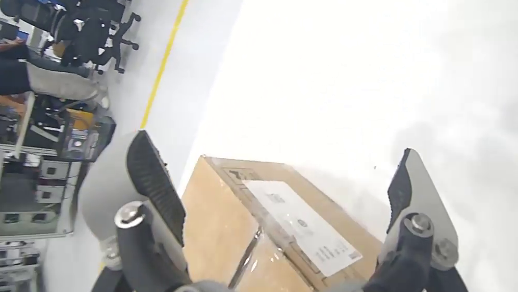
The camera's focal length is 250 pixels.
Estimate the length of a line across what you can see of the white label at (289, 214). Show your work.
Physical span ≈ 12.9 cm
Edges: (254, 180), (345, 267)
Apparent span = √((345 - 254)² + (267 - 180)²) = 126 px
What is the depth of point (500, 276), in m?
0.23
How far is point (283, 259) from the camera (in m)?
0.20
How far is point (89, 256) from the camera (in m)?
2.49
